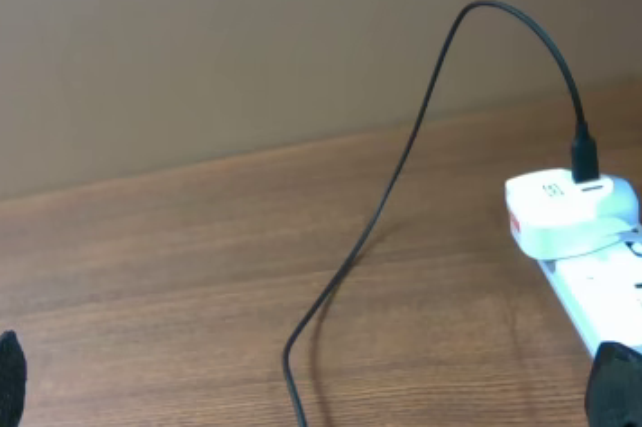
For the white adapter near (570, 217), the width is 3 inches.
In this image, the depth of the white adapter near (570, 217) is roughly 13 inches.
